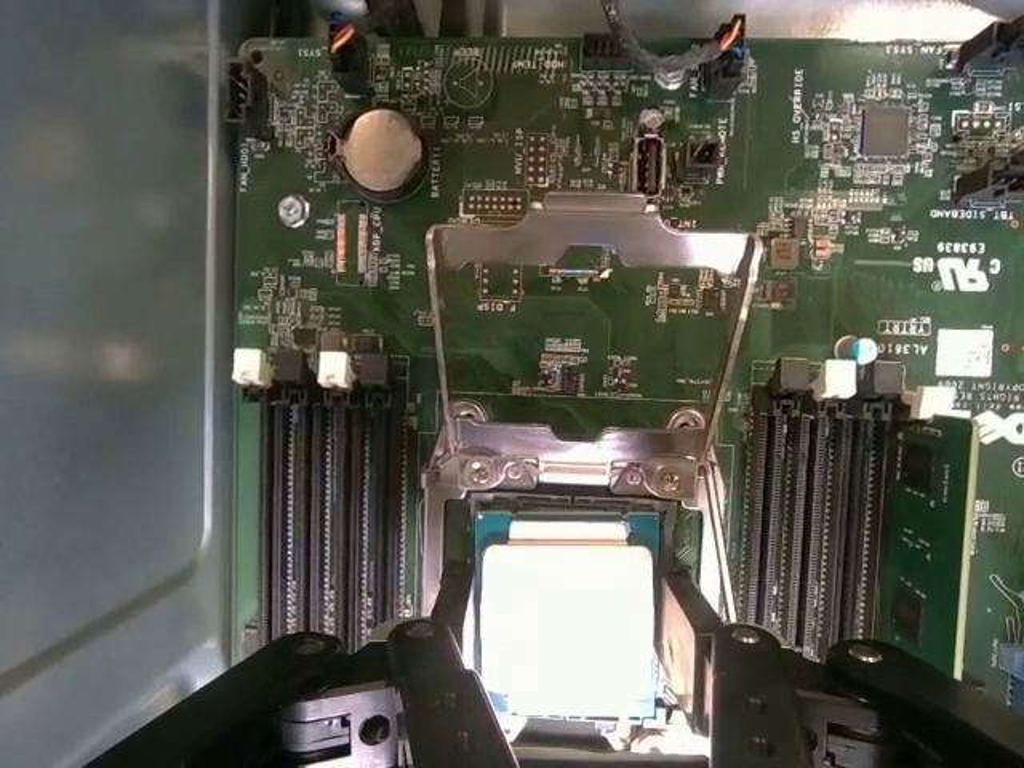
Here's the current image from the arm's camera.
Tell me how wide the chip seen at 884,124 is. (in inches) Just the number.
0.4
